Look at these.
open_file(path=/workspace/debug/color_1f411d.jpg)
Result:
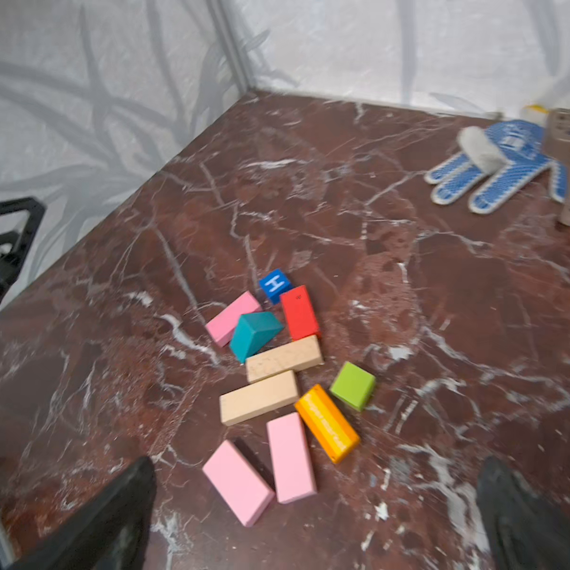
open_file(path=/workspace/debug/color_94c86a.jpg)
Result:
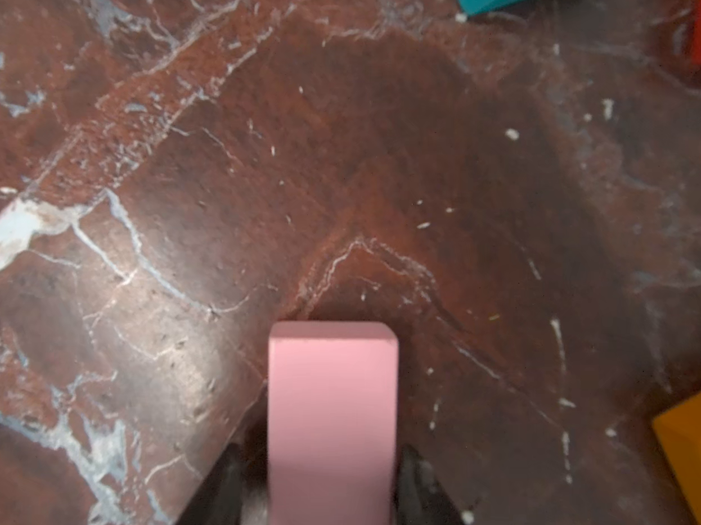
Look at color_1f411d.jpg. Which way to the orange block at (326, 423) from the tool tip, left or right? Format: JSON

{"value": "right"}

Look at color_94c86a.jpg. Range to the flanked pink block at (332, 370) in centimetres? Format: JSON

{"value_cm": 8}

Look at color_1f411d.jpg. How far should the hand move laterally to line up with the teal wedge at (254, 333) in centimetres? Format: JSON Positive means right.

{"right_cm": -6}

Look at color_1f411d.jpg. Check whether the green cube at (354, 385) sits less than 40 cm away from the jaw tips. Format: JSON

{"value": true}

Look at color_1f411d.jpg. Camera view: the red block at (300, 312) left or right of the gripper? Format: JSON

{"value": "left"}

